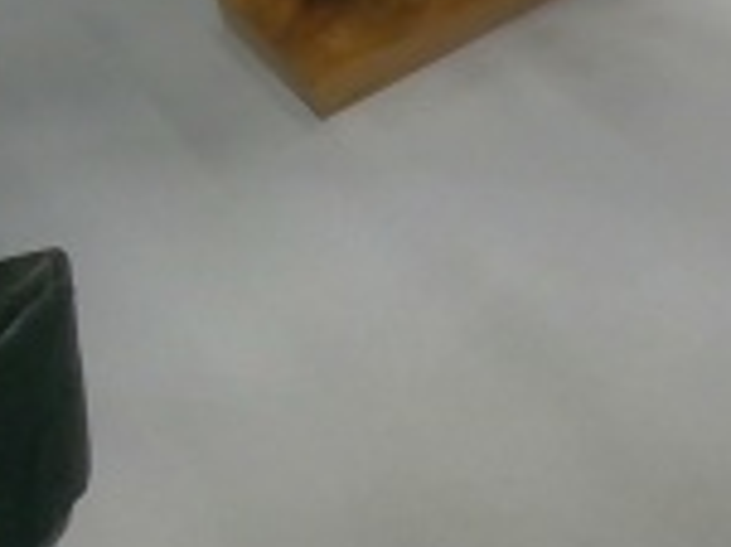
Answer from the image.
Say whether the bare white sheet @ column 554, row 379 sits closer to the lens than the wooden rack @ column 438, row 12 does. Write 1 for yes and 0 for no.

1

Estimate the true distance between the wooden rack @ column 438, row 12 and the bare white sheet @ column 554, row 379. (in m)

Looks like 0.135 m.

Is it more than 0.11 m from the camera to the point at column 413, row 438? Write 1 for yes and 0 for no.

1

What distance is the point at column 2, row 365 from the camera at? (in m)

Around 0.080 m.

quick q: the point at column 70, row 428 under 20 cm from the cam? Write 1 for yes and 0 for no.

1

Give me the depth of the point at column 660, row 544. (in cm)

22.2 cm, roughly.

